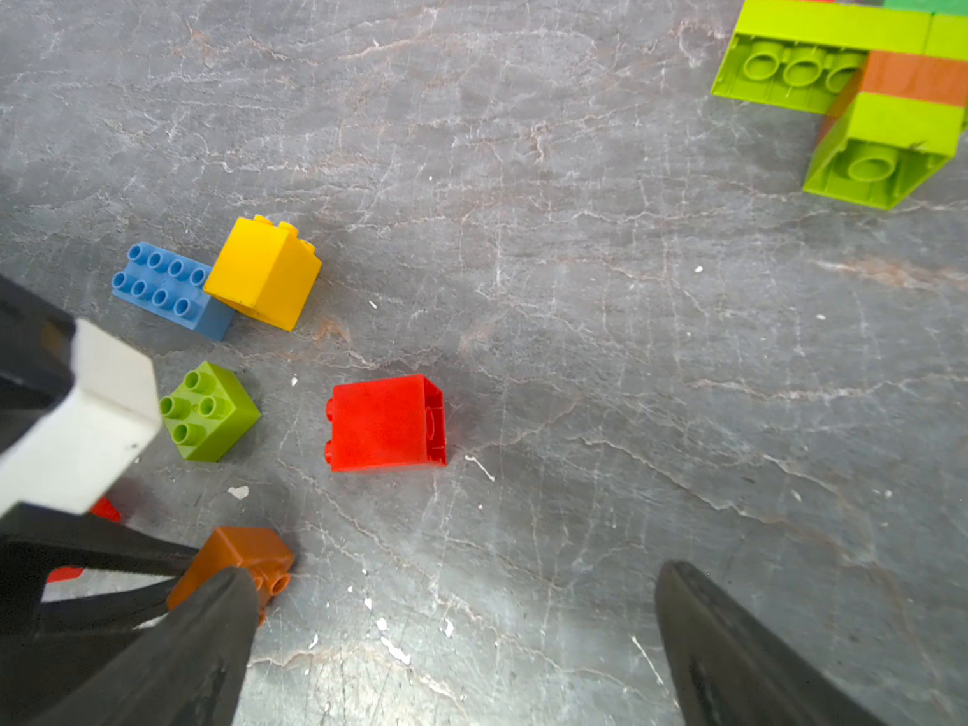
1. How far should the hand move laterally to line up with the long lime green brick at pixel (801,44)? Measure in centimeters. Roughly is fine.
15 cm to the right
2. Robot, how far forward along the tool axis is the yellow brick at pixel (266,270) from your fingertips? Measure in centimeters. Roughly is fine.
13 cm
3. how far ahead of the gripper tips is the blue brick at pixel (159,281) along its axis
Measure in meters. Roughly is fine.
0.15 m
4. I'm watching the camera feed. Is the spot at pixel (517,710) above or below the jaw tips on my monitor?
below
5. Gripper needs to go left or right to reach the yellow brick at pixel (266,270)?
left
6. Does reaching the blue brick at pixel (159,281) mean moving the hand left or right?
left
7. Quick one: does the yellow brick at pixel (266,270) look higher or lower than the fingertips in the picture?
higher
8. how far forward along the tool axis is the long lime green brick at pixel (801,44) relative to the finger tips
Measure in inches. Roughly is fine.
6 in
